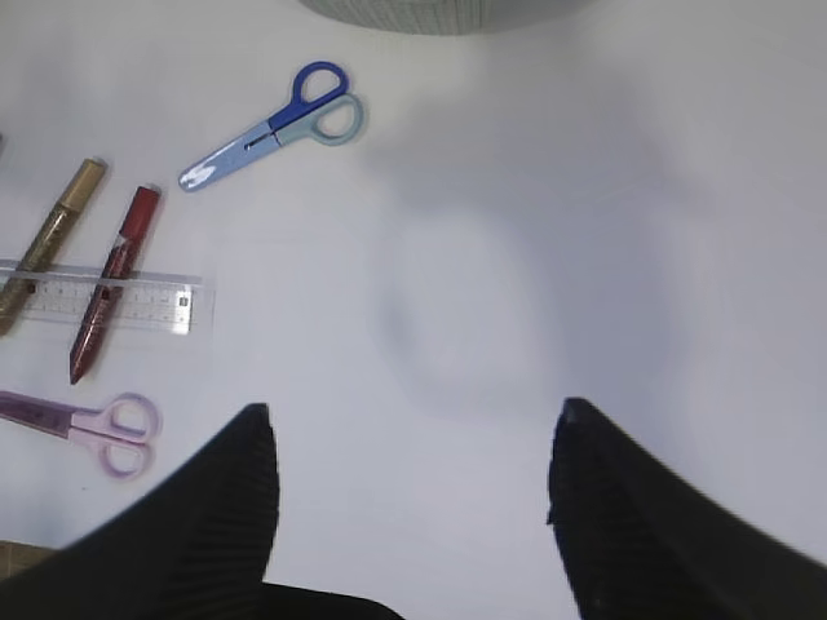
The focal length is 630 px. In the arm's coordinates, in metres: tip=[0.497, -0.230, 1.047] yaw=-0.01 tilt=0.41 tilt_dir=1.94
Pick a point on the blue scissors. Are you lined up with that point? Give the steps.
Blue scissors: at (273, 125)
Going straight down, the gripper lands at: (470, 305)
Offset right in the picture ≈ -0.120 m
Offset up in the picture ≈ 0.109 m
Picture right, in the arm's axes = (cos(yaw), sin(yaw)) = (cos(-0.01), sin(-0.01)) = (1.000, -0.010)
Picture up, in the arm's axes = (-sin(yaw), cos(yaw)) = (0.010, 1.000)
Move = offset right * picture right + offset up * picture up = -0.120 * (1.000, -0.010) + 0.109 * (0.010, 1.000) = (-0.119, 0.110) m
New position = tip + move = (0.497, -0.230) + (-0.119, 0.110) = (0.378, -0.120) m
Length of the move = sqrt((-0.119)^2 + 0.110^2) = 0.162 m
Lined up (within 0.02 m)? 0.162 >= 0.02, so no
